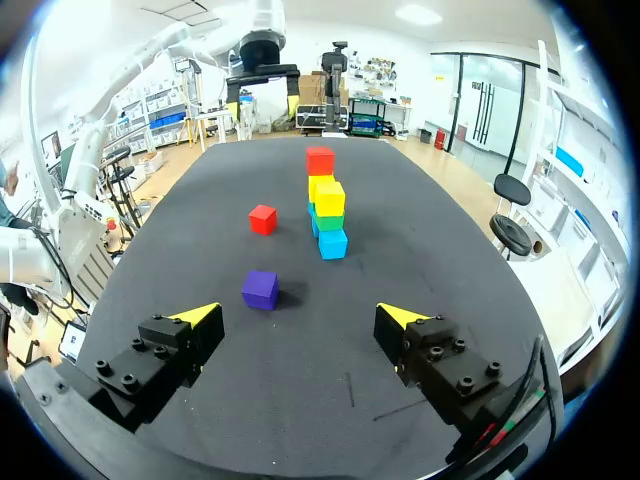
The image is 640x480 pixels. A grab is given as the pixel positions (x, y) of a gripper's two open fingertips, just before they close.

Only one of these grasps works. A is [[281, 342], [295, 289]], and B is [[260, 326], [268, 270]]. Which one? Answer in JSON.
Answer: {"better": "B", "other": "misses"}

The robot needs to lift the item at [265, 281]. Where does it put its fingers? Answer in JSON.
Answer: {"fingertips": [[239, 291], [286, 298]]}

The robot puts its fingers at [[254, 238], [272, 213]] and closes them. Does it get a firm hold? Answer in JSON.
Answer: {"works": true}

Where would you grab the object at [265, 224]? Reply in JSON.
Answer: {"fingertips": [[245, 230], [279, 217]]}

